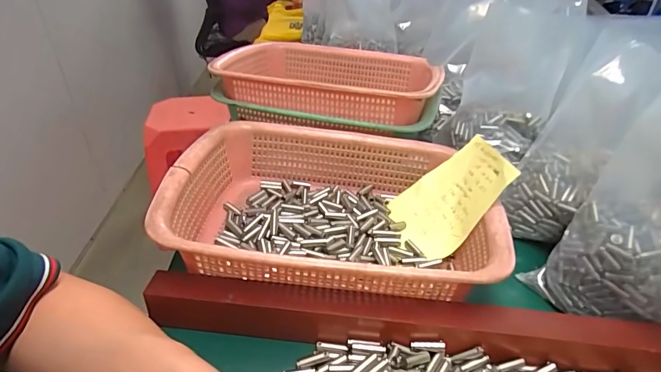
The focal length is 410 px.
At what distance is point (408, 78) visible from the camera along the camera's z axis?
64.7cm

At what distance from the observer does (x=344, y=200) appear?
1.506 feet

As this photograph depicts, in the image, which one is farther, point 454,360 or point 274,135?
point 274,135

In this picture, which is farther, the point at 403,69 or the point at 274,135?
the point at 403,69

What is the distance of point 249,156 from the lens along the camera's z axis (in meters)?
0.48

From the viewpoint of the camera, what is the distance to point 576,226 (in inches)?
13.99

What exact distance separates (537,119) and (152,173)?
1.23 meters

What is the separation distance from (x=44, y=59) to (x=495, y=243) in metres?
1.45

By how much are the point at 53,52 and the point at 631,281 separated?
153.2 centimetres

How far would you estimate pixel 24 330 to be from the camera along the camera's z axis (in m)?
0.27

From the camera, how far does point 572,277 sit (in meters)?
0.35

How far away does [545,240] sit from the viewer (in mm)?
431

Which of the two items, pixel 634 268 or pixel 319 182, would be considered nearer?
pixel 634 268

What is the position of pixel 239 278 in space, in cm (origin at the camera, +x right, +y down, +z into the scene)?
(-7.4, 7.5, 32.8)

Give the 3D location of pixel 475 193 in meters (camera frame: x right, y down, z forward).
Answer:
(0.144, 0.007, 0.403)

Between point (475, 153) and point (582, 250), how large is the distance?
0.461ft

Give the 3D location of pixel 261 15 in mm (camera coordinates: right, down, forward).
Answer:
(-375, -935, 2228)

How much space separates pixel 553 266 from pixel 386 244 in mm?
152

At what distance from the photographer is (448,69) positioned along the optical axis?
615mm

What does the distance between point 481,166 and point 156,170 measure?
3.975ft

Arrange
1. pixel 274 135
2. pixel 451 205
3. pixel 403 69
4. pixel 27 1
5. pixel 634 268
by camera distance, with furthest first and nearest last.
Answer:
pixel 27 1, pixel 403 69, pixel 274 135, pixel 451 205, pixel 634 268

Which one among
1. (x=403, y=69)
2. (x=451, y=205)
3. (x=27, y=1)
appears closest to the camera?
(x=451, y=205)

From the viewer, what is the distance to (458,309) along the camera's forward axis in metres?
0.32
